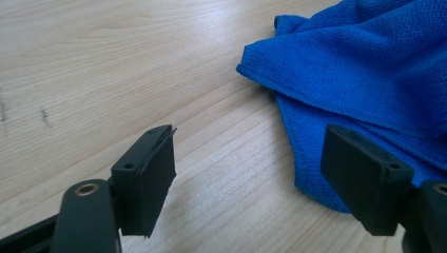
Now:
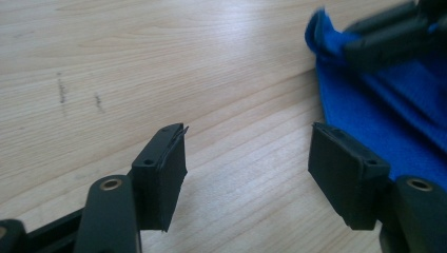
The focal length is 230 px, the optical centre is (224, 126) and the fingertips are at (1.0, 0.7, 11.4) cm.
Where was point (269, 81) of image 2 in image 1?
[230, 75]
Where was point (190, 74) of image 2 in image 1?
[145, 76]
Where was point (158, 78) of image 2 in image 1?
[110, 84]
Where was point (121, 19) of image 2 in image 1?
[69, 23]
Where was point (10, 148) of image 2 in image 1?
out of view
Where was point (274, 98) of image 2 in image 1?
[235, 92]
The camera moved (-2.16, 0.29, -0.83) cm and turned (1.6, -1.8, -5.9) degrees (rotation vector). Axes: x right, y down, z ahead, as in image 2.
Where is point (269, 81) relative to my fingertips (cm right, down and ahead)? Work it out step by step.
Match in image 1: (230, 75)
Lens distortion: small
With the camera's turn undone = (230, 75) rotated by (-1.6, 1.8, 5.9) degrees = (242, 83)
Disparity in x = 242 − 269 = -27 px
Pixels from centre = 242 − 224 = 18 px
Depth = (focal length × move right − pixels from centre × move ahead) ÷ disparity = (230 × (-2.16) − 18 × (-0.83)) ÷ (-27) = (-496.8 − (-14.94)) ÷ (-27) = -481.86 ÷ (-27) = 17.8 cm
Right of the camera = (x − centre x) × depth ÷ focal length = (269 − 224) × 17.8 ÷ 230 = 3.5 cm
Down from the camera = (y − centre y) × depth ÷ focal length = (81 − 126) × 17.8 ÷ 230 = -3.5 cm
From the fingertips = (right, down, depth) − fingertips = (3.5, -3.5, 17.8) − (1.0, 0.7, 11.4) = (2.5, -4.2, 6.4) cm
Between the fingers? no
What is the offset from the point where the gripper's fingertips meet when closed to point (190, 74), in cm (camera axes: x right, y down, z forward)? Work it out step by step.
Match in image 1: (145, 76)
Lens distortion: small
With the camera's turn undone = (145, 76) rotated by (-1.6, 1.8, 5.9) degrees = (159, 76)
Disparity in x = 159 − 190 = -31 px
Pixels from centre = 159 − 224 = -65 px
Depth = (focal length × move right − pixels from centre × move ahead) ÷ disparity = (230 × (-2.16) − (-65) × (-0.83)) ÷ (-31) = (-496.8 − 53.95) ÷ (-31) = -550.75 ÷ (-31) = 17.8 cm
Right of the camera = (x − centre x) × depth ÷ focal length = (190 − 224) × 17.8 ÷ 230 = -2.6 cm
Down from the camera = (y − centre y) × depth ÷ focal length = (74 − 126) × 17.8 ÷ 230 = -4.0 cm
From the fingertips = (right, down, depth) − fingertips = (-2.6, -4.0, 17.8) − (1.0, 0.7, 11.4) = (-3.6, -4.7, 6.4) cm
Between the fingers? no
